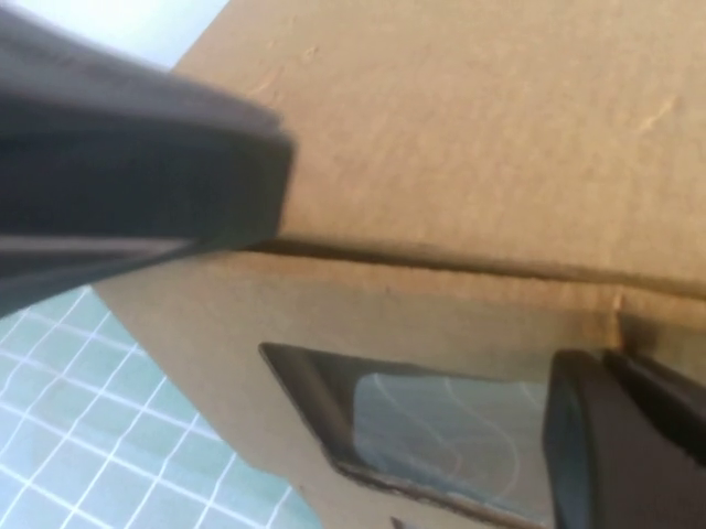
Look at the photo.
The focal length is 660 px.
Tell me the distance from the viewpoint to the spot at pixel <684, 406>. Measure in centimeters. 9.2
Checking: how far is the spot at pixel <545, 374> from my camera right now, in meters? 0.124
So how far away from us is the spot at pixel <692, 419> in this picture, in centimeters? 8.9
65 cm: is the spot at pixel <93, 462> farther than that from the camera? No
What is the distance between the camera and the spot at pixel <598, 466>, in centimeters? 7.9
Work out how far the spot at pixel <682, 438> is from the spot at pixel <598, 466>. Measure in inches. 0.7
